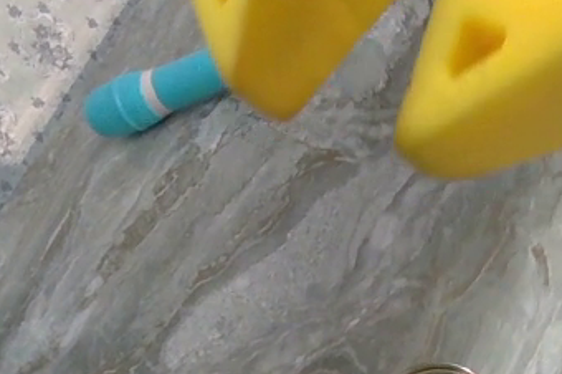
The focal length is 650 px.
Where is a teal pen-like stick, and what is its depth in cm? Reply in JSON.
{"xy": [128, 105], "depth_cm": 50.9}
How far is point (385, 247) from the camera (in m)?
0.349
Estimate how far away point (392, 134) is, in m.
0.395
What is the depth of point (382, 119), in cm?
40.7
